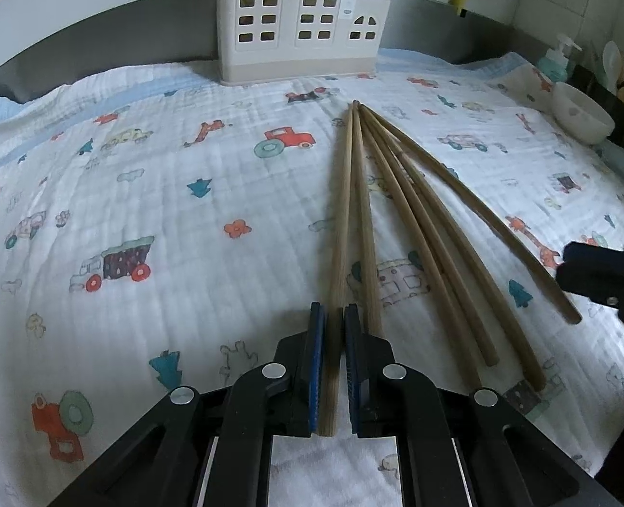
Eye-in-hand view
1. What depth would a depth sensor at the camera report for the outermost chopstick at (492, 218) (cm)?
16.6 centimeters, roughly.
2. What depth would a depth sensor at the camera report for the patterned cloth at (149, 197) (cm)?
16.5 centimeters, roughly.
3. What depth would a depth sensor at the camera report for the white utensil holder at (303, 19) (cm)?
22.8 centimeters, roughly.
